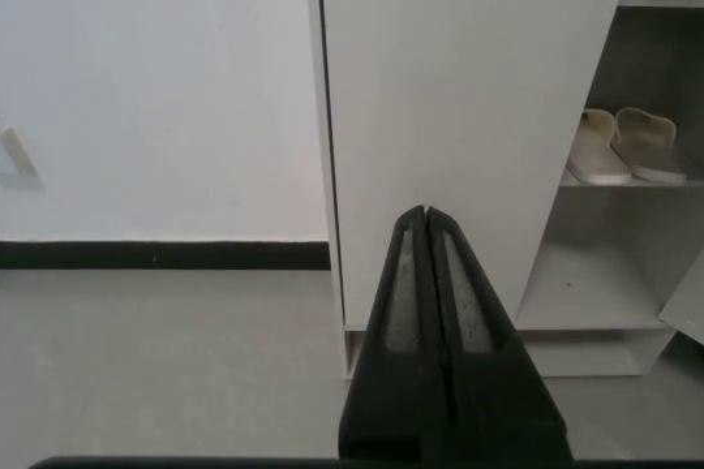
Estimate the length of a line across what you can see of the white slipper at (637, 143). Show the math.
Actual size ≈ 9.1 cm
Edges: (613, 140), (675, 149)
Apparent size = sqrt((675 - 613)^2 + (149 - 140)^2) = 63 px
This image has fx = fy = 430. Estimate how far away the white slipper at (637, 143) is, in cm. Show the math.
Distance from the camera = focal length * actual size / apparent size = 430 * 9.1 / 63 = 62.1 cm
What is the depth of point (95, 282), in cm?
89.2
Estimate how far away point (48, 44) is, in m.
0.648
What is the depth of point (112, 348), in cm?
78.6
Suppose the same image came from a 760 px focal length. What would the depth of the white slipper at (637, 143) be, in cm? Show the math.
Distance from the camera = focal length * actual size / apparent size = 760 * 9.1 / 63 = 109.8 cm
